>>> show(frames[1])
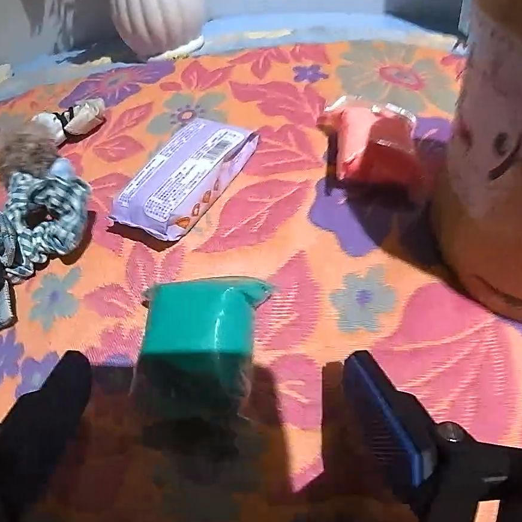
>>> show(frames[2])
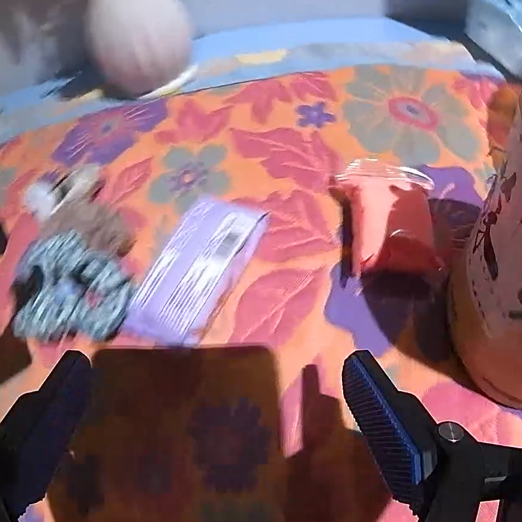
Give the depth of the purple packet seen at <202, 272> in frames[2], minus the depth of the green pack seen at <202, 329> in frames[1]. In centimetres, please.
6.0
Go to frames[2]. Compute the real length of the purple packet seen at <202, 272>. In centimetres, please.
8.2
